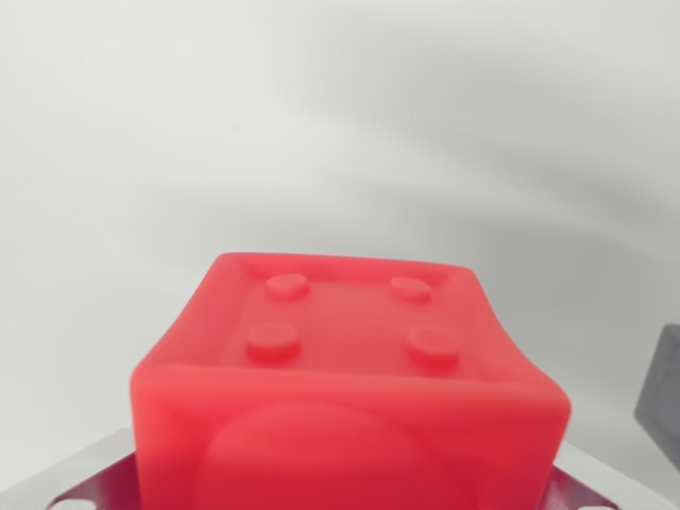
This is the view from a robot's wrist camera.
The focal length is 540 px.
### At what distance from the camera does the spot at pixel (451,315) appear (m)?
0.091

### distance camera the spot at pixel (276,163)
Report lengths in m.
0.243

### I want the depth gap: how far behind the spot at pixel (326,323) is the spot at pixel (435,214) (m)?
0.166

